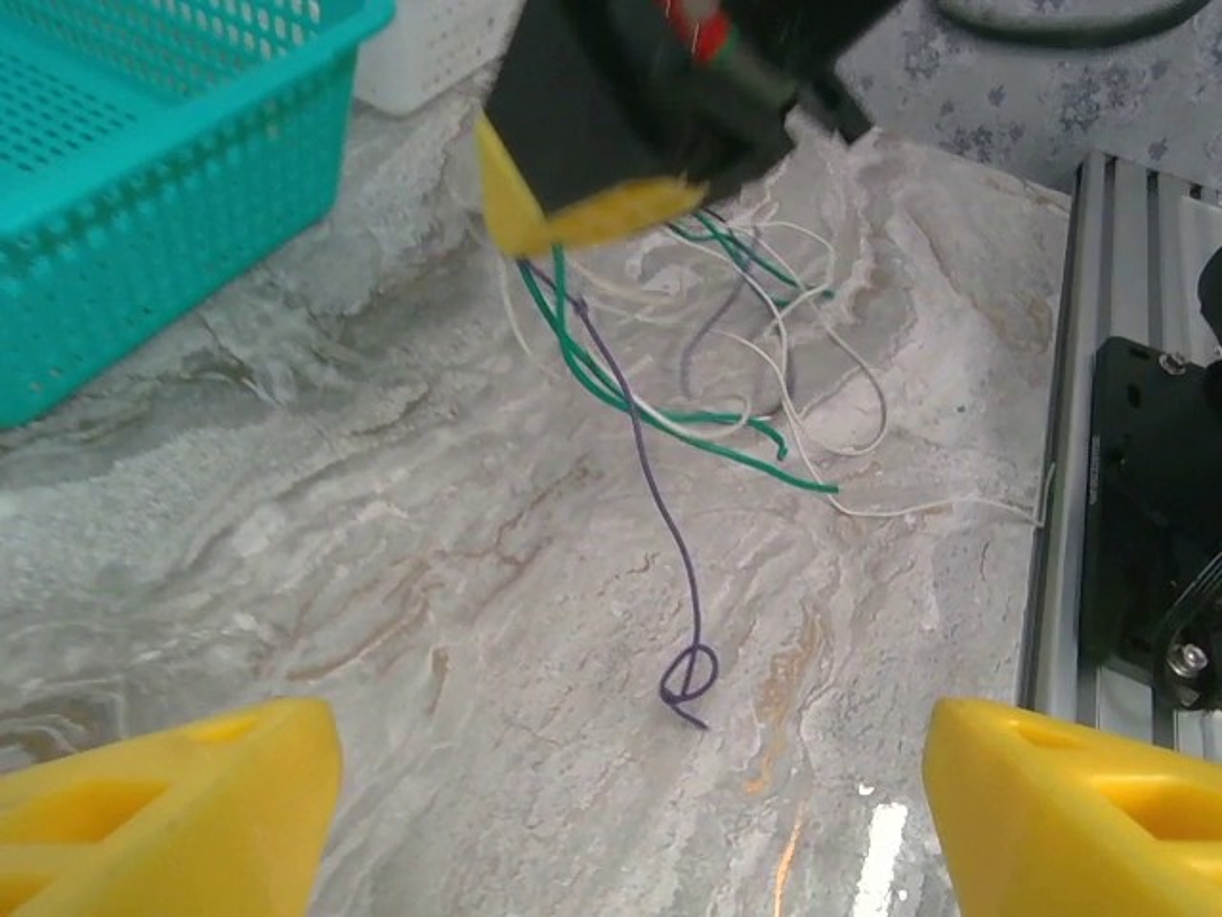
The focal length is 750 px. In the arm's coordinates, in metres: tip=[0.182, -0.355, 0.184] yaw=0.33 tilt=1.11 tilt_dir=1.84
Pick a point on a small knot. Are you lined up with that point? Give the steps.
Small knot: at (673, 698)
Going straight down, the gripper lands at: (565, 915)
Offset right in the picture ≈ 0.035 m
Offset up in the picture ≈ 0.067 m
Picture right, in the arm's axes = (cos(yaw), sin(yaw)) = (cos(0.33), sin(0.33)) = (0.946, 0.324)
Picture up, in the arm's axes = (-sin(yaw), cos(yaw)) = (-0.324, 0.946)
Move = offset right × picture right + offset up × picture up = 0.035 × (0.946, 0.324) + 0.067 × (-0.324, 0.946) = (0.011, 0.075) m
Target = tip + move = (0.182, -0.355) + (0.011, 0.075) = (0.193, -0.280) m
Length of the move = √(0.011² + 0.075²) = 0.076 m
Lined up (within 0.02 m)? 0.076 ≥ 0.02, so no
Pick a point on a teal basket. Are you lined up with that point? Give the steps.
Teal basket: at (172, 128)
Going straight down, the gripper lands at: (565, 915)
Offset right in the picture ≈ -0.150 m
Offset up in the picture ≈ 0.211 m
Picture right, in the arm's axes = (cos(yaw), sin(yaw)) = (cos(0.33), sin(0.33)) = (0.946, 0.324)
Picture up, in the arm's axes = (-sin(yaw), cos(yaw)) = (-0.324, 0.946)
Move = offset right × picture right + offset up × picture up = -0.150 × (0.946, 0.324) + 0.211 × (-0.324, 0.946) = (-0.210, 0.151) m
Target = tip + move = (0.182, -0.355) + (-0.210, 0.151) = (-0.028, -0.204) m
Length of the move = √((-0.210)² + 0.151²) = 0.259 m
Lined up (within 0.02 m)? 0.259 ≥ 0.02, so no
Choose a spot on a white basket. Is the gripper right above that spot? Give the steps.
White basket: at (434, 42)
Going straight down, the gripper lands at: (565, 915)
Offset right in the picture ≈ -0.098 m
Offset up in the picture ≈ 0.406 m
Picture right, in the arm's axes = (cos(yaw), sin(yaw)) = (cos(0.33), sin(0.33)) = (0.946, 0.324)
Picture up, in the arm's axes = (-sin(yaw), cos(yaw)) = (-0.324, 0.946)
Move = offset right × picture right + offset up × picture up = -0.098 × (0.946, 0.324) + 0.406 × (-0.324, 0.946) = (-0.224, 0.352) m
Target = tip + move = (0.182, -0.355) + (-0.224, 0.352) = (-0.042, -0.003) m
Length of the move = √((-0.224)² + 0.352²) = 0.417 m
Lined up (within 0.02 m)? 0.417 ≥ 0.02, so no
